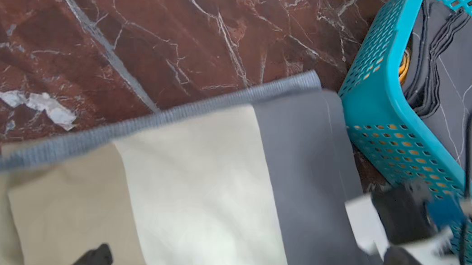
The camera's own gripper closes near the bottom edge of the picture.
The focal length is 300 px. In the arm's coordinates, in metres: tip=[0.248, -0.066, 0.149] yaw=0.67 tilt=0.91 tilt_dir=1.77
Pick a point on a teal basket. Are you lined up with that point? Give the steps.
Teal basket: pixel (375, 85)
Where the gripper would land if lowered straight down: (146, 229)
Offset right in the image ~ 0.162 m
Offset up in the image ~ 0.101 m
Image right, in the arm's axes = (cos(yaw), sin(yaw)) = (cos(0.67), sin(0.67)) = (0.784, 0.621)
Image up, in the arm's axes = (-sin(yaw), cos(yaw)) = (-0.621, 0.784)
Move = offset right * image right + offset up * image up = 0.162 * (0.784, 0.621) + 0.101 * (-0.621, 0.784) = (0.064, 0.180) m
Goal = tip + move = (0.248, -0.066) + (0.064, 0.180) = (0.312, 0.114) m
Length of the move = sqrt(0.064**2 + 0.180**2) = 0.191 m
Lined up (within 0.02 m)? 0.191 >= 0.02, so no
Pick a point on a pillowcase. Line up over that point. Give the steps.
Pillowcase: pixel (196, 199)
Where the gripper would land if lowered straight down: (146, 229)
Offset right in the image ~ 0.034 m
Offset up in the image ~ 0.017 m
Image right, in the arm's axes = (cos(yaw), sin(yaw)) = (cos(0.67), sin(0.67)) = (0.784, 0.621)
Image up, in the arm's axes = (-sin(yaw), cos(yaw)) = (-0.621, 0.784)
Move = offset right * image right + offset up * image up = 0.034 * (0.784, 0.621) + 0.017 * (-0.621, 0.784) = (0.016, 0.034) m
Goal = tip + move = (0.248, -0.066) + (0.016, 0.034) = (0.264, -0.032) m
Length of the move = sqrt(0.016**2 + 0.034**2) = 0.038 m
Lined up to begin with (within 0.02 m)? 0.038 >= 0.02, so no
